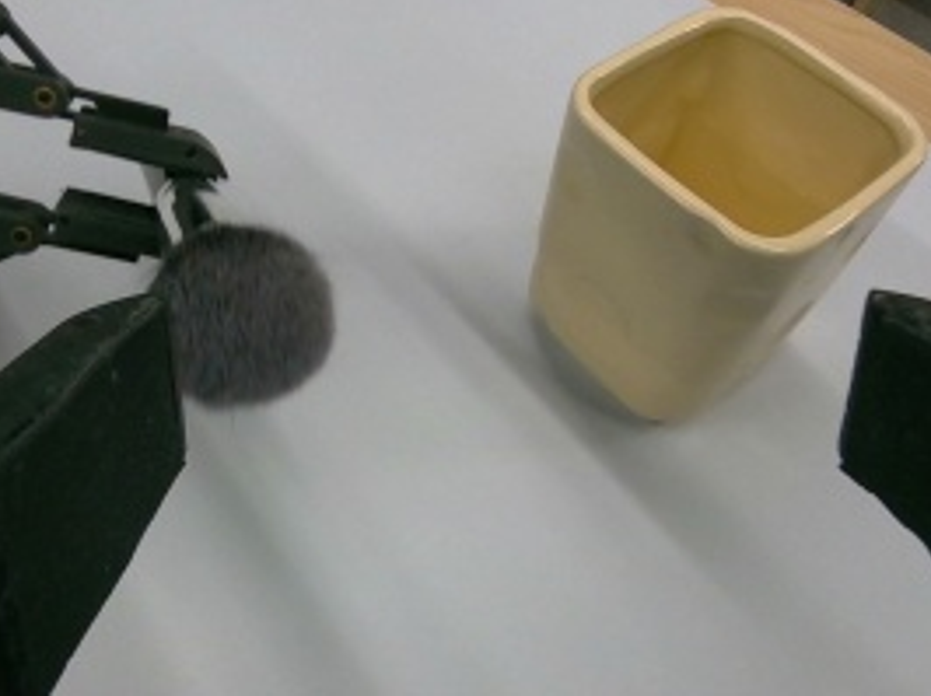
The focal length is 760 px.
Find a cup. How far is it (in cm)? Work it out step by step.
Pixel: (740, 159)
Opposite edges: (568, 352), (811, 49)
Apparent size = sqrt((811 - 568)**2 + (352 - 49)**2) = 388 px
Actual size ~ 12.7 cm
Distance from the camera = focal length * actual size / apparent size = 760 * 12.7 / 388 = 24.9 cm
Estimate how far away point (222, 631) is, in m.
0.230
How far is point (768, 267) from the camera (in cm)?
19.0
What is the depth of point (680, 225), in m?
0.197
